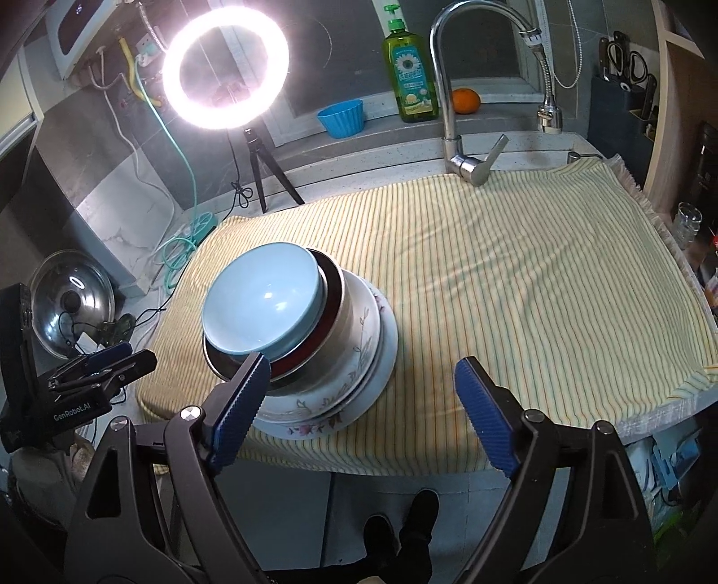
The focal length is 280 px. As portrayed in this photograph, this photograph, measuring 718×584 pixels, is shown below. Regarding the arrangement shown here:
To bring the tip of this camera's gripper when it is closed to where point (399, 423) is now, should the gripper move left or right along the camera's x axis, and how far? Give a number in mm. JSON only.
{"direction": "right", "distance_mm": 36}

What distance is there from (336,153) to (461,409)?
22.84 inches

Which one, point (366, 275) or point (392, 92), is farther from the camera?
point (392, 92)

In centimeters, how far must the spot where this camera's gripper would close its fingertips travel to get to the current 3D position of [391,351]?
12.7

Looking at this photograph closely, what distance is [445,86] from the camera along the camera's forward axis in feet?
1.083

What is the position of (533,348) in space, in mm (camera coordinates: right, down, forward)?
(174, 64, 233)

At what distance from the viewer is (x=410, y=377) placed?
258mm

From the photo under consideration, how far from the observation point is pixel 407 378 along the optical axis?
10.16 inches

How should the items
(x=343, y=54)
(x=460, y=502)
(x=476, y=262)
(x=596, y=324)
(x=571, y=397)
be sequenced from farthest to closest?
(x=460, y=502) > (x=343, y=54) > (x=476, y=262) > (x=596, y=324) > (x=571, y=397)

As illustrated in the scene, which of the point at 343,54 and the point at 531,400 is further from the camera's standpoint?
the point at 343,54

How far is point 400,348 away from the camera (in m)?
0.280

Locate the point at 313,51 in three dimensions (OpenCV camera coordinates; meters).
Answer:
(-0.116, -0.582, 0.504)

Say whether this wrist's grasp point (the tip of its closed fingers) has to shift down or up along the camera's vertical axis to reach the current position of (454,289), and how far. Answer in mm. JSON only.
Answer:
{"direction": "up", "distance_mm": 32}

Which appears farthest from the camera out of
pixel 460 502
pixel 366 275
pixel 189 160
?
pixel 460 502

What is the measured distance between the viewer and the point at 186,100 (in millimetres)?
380

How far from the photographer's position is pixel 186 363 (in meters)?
0.355

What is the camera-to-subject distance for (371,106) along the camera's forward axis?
1.966 feet

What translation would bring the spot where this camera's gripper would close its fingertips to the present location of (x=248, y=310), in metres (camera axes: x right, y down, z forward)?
(-0.090, -0.016, 0.079)

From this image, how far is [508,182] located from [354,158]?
1.147ft

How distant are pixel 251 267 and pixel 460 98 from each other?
0.560 meters

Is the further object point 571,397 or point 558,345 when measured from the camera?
point 558,345

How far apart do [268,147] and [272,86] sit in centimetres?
28.6

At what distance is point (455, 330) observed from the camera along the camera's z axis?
10.77 inches

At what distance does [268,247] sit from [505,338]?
0.813 ft

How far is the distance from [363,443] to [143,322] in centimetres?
59.8

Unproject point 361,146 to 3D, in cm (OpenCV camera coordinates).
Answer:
(0.2, -31.4, 57.6)

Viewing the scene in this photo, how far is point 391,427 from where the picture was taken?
0.232 m
